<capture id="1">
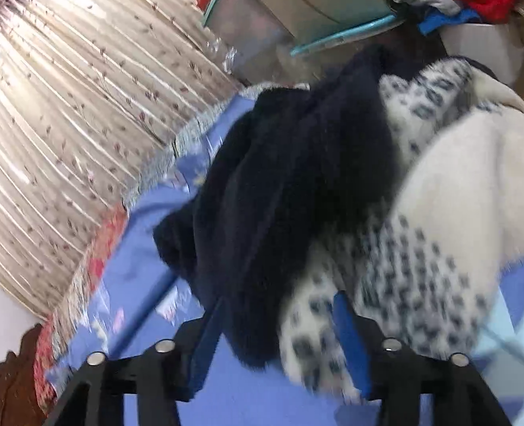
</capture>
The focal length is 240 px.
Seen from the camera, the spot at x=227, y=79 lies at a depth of 125.6 cm.
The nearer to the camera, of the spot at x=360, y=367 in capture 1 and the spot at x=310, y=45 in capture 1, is the spot at x=360, y=367 in capture 1.
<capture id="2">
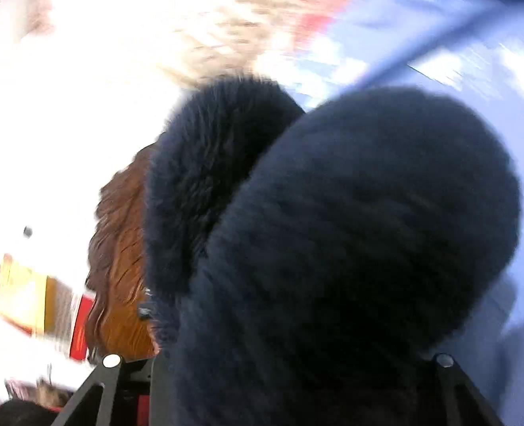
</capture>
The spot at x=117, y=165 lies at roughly 113.0 cm from the camera.
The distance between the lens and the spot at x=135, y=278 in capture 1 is 57.3 cm.
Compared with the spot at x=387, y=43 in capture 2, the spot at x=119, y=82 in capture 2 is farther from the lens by 87.2 cm.
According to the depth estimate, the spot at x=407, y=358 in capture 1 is 6.3 cm from the camera.
